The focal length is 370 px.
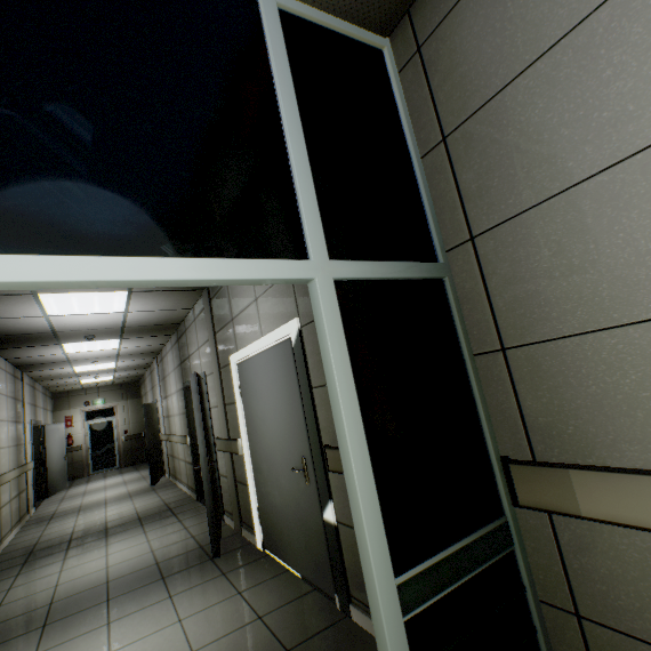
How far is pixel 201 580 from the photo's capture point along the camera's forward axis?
11.7ft

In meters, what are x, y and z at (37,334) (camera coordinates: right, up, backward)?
(-4.66, -0.14, -5.73)

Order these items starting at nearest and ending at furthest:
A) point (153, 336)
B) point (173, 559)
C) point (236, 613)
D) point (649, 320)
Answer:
point (649, 320) < point (236, 613) < point (173, 559) < point (153, 336)

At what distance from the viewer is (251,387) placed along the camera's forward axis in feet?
12.9

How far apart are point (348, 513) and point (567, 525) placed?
4.94 feet

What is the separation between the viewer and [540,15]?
1.30m

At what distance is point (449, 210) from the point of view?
5.51 feet

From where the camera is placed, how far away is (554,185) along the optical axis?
4.29 feet

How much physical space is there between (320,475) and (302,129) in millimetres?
2363

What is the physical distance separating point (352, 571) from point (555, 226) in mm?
2502

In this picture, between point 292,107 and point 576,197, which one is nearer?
point 576,197

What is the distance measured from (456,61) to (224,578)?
171 inches

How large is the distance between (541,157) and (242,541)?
4.74 meters

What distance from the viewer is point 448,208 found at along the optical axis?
1.68 m

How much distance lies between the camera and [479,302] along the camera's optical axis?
62.6 inches

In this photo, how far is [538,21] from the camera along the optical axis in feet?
4.29

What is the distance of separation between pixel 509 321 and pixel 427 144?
92cm

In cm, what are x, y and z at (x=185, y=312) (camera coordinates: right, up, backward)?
(-242, 23, -620)

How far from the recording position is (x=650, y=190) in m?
1.10

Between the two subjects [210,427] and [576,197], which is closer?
[576,197]

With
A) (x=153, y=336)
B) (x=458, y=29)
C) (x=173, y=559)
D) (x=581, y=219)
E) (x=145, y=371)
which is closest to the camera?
(x=581, y=219)

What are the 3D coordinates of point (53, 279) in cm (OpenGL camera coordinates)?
(-68, 12, -89)

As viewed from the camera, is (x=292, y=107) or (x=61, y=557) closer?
(x=292, y=107)
